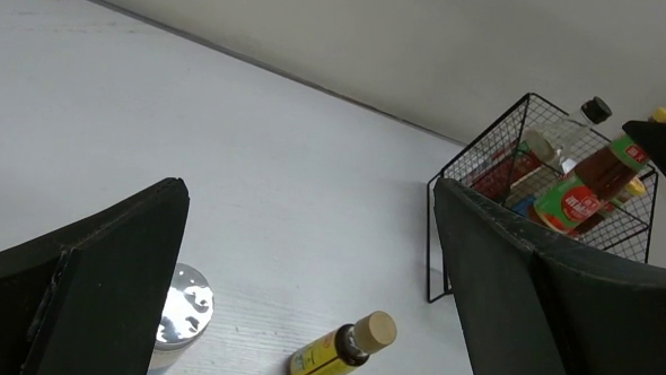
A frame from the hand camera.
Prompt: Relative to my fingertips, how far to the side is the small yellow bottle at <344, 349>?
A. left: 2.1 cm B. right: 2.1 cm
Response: B

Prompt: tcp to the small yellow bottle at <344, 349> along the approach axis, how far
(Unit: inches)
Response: 0.6 in

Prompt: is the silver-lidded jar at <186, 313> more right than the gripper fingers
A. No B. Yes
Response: A

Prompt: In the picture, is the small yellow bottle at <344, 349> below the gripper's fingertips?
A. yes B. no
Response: A

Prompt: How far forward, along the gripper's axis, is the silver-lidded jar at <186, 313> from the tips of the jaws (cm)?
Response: 1.3 cm

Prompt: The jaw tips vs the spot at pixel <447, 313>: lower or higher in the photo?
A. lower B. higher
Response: B

